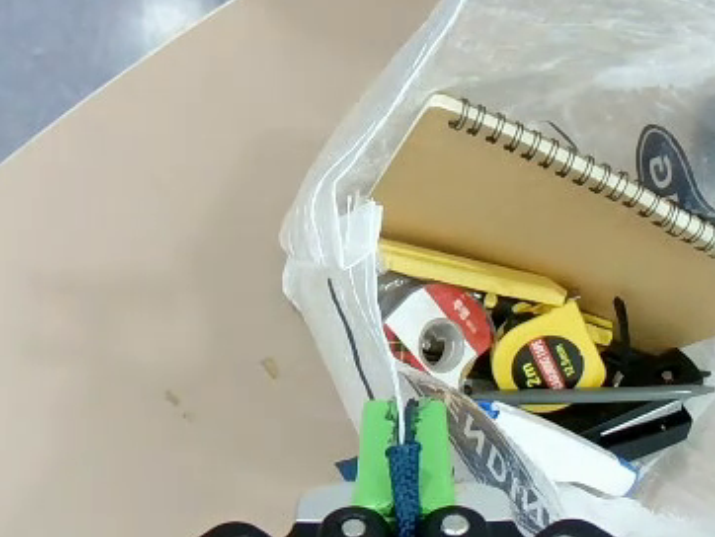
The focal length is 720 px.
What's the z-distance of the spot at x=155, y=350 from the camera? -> roughly 15.6 inches
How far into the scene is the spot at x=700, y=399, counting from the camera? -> roughly 14.2 inches
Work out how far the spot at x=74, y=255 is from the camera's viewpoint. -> roughly 15.4 inches
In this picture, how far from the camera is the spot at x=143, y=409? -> roughly 15.5 inches
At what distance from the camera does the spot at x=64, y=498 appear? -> roughly 15.3 inches
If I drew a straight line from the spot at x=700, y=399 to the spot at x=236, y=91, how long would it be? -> roughly 12.4 inches
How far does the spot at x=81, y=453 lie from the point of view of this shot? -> roughly 15.4 inches
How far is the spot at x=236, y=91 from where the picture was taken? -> roughly 15.9 inches
